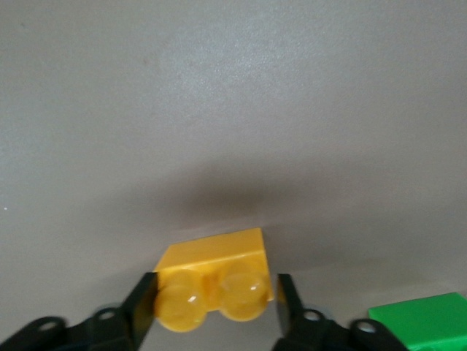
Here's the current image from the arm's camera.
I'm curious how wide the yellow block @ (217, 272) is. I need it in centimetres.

5.6 centimetres

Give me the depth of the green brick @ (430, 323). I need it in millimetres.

177 millimetres

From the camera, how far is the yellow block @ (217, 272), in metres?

0.148 metres

